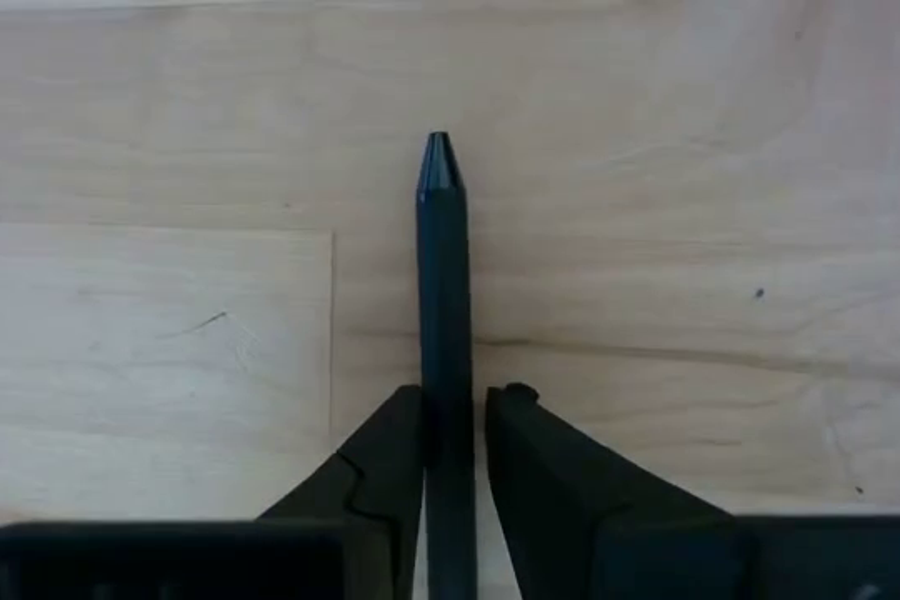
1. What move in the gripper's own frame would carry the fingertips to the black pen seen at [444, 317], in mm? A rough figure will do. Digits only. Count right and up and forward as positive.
[-2, 20, -6]
